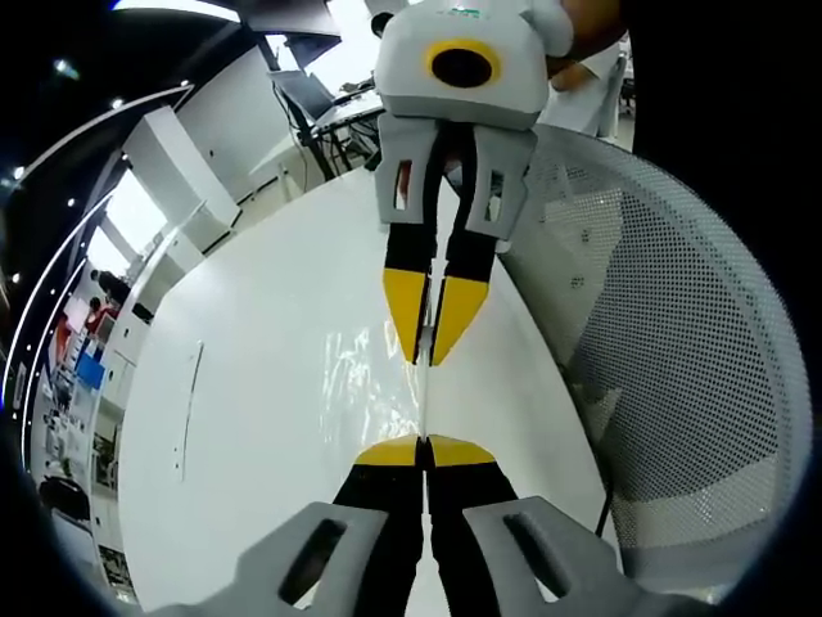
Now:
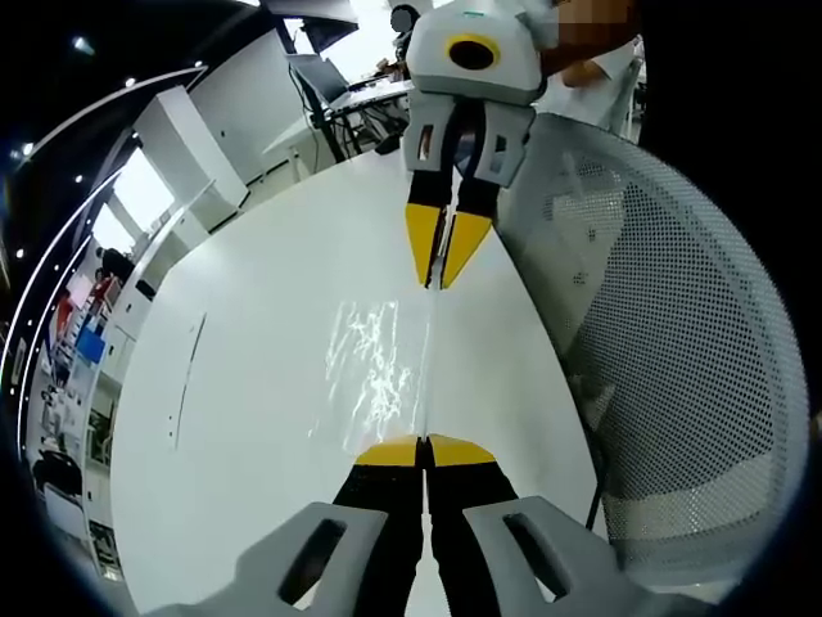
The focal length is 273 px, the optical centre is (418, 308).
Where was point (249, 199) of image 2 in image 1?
[241, 219]
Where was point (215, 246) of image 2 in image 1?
[209, 270]
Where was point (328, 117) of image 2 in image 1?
[314, 134]
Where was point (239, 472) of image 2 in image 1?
[248, 497]
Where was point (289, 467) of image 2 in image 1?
[297, 491]
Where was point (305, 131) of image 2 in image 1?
[292, 149]
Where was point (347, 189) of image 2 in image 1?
[337, 206]
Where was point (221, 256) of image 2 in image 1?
[216, 281]
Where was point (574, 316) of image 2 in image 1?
[573, 324]
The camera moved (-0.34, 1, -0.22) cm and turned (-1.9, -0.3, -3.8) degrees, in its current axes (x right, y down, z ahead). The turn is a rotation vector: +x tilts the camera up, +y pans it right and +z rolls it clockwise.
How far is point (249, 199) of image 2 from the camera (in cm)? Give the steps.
In image 1: (241, 219)
Lens distortion: too large to triangulate
Estimated depth ≈ 330.1 cm
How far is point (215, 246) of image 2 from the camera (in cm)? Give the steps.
In image 1: (209, 270)
Lens distortion: too large to triangulate
Estimated depth ≈ 68.3 cm
